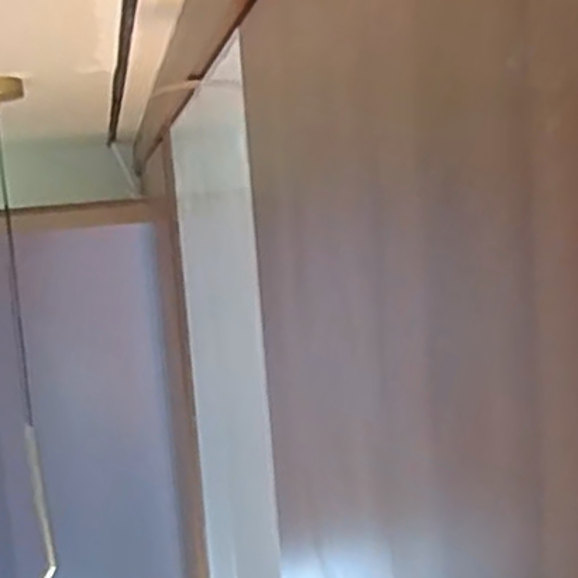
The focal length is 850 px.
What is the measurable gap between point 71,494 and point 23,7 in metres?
1.434

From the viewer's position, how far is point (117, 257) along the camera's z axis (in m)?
2.499

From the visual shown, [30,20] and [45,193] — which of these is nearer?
[30,20]

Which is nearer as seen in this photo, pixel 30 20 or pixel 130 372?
pixel 30 20

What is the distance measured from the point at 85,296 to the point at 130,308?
140 mm

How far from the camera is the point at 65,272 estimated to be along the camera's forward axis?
96.10 inches

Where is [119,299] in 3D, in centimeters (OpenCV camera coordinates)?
(-51.1, 3.2, 253.5)

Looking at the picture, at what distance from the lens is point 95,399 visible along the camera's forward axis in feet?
8.450

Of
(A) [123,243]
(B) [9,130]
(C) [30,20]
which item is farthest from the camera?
(A) [123,243]

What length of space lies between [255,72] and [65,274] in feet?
5.858

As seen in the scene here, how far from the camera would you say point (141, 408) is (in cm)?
261.1

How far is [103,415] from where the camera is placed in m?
2.584

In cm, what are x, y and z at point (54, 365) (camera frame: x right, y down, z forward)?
(-70.8, 23.1, 251.8)

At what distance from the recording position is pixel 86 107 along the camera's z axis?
2079 mm

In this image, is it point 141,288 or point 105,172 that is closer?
point 105,172

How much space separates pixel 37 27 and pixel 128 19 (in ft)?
2.784

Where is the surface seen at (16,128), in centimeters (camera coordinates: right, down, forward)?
(-68.3, -39.9, 212.4)

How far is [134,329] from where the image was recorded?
2.573 metres

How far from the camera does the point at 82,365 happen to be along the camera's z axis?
254.5 cm

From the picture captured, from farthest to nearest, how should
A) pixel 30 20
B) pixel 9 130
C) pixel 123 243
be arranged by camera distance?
pixel 123 243 → pixel 9 130 → pixel 30 20

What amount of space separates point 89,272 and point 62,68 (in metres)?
0.713

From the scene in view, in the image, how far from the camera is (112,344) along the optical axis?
2567 millimetres

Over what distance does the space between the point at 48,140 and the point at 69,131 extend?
67 mm
